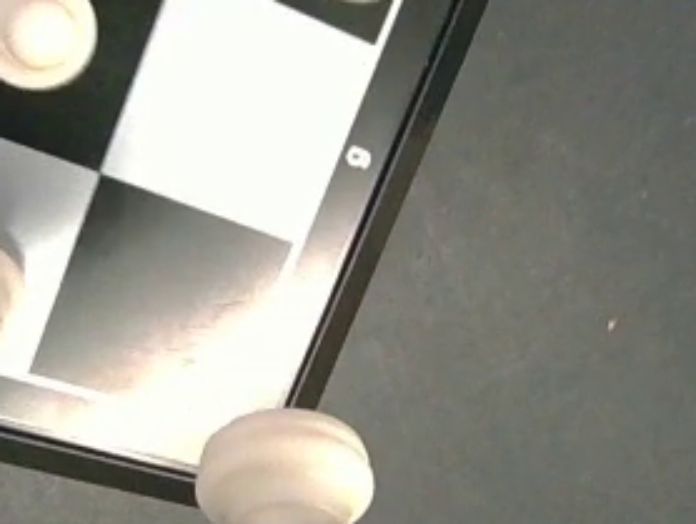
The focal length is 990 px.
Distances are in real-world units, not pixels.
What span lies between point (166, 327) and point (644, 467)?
0.114 meters

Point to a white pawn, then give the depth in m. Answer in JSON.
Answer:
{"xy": [284, 505], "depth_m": 0.097}

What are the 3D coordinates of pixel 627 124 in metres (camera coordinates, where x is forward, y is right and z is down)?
(0.185, 0.051, -0.025)

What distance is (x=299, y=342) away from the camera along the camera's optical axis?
15.7 cm

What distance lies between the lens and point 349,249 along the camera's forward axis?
155mm

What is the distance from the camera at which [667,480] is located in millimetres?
213

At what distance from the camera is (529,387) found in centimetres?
19.3

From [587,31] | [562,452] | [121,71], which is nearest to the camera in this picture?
[121,71]

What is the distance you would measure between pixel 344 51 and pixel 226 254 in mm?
35

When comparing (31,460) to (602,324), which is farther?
(602,324)

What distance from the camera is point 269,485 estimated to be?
0.098 m

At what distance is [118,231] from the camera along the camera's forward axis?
141mm

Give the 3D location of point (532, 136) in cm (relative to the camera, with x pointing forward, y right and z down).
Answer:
(17.9, 3.3, -2.2)

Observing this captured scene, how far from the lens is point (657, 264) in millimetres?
197

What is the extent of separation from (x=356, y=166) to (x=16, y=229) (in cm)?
5.1

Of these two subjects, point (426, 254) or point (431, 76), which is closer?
point (431, 76)

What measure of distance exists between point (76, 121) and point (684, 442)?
14.6 centimetres

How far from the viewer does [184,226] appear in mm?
144
